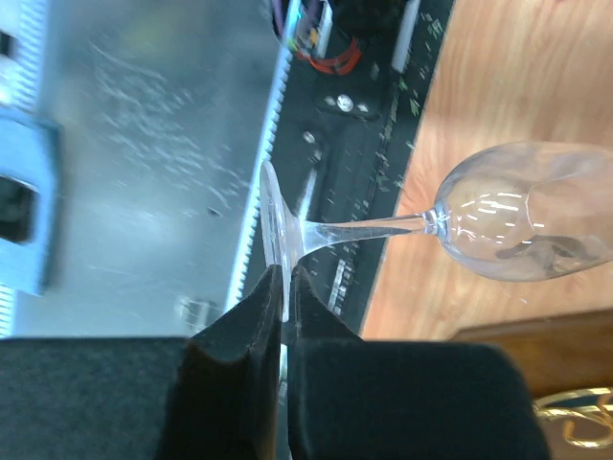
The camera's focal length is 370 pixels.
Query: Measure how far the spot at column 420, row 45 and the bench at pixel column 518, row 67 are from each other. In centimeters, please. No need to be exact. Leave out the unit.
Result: 9
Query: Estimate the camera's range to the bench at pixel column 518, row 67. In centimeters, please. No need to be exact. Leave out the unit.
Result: 34
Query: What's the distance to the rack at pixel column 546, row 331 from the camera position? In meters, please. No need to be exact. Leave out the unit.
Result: 0.34
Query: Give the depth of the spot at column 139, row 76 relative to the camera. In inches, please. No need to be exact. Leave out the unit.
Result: 18
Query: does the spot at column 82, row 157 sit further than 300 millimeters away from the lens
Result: Yep
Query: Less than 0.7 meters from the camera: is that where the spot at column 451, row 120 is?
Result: Yep
